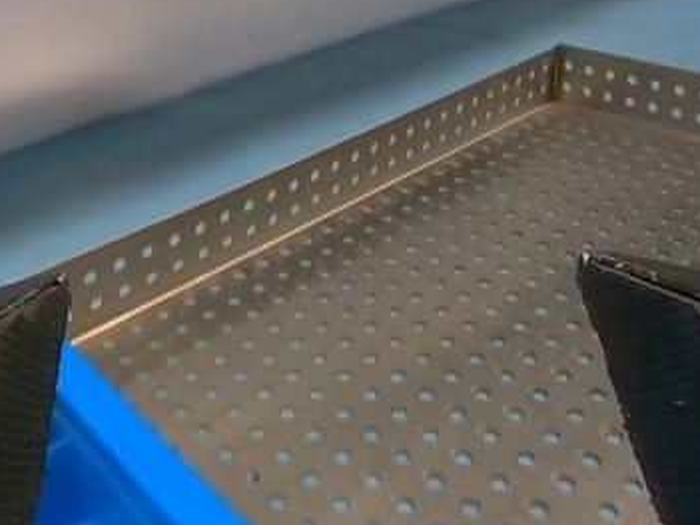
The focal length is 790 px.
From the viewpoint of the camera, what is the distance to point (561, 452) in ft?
1.000

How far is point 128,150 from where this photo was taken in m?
0.533

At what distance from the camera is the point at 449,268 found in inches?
15.98

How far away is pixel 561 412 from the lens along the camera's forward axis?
1.059ft

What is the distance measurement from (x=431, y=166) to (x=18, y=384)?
436mm

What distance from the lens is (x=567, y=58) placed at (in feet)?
1.856

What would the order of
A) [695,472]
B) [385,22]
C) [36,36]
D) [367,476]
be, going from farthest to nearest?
[385,22], [36,36], [367,476], [695,472]

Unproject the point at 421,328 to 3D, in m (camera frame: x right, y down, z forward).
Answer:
(0.032, 0.030, 0.368)

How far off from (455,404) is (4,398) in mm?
260

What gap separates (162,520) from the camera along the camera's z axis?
20.6cm

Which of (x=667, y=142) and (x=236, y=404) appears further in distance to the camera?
(x=667, y=142)

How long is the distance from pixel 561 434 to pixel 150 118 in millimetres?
387

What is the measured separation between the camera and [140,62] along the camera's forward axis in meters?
0.605

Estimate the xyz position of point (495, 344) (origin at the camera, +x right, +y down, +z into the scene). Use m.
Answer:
(0.063, 0.035, 0.360)

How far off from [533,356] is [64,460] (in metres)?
0.198

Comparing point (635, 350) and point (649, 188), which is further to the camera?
point (649, 188)

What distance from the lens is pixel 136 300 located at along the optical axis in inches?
14.98

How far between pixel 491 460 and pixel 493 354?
60 mm

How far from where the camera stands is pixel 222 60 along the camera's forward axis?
2.158 feet

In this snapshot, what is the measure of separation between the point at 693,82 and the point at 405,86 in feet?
0.671

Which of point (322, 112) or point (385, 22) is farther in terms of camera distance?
point (385, 22)

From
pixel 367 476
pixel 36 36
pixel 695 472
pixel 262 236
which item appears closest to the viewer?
pixel 695 472

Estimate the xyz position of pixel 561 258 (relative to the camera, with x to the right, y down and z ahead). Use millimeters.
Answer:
(106, -3, 413)
